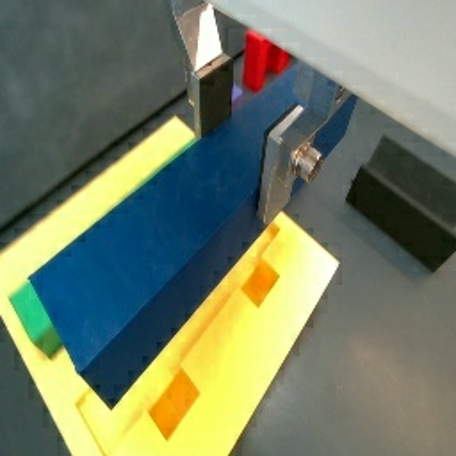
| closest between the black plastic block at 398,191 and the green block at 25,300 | the green block |
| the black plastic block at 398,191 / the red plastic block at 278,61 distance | 27.0 cm |
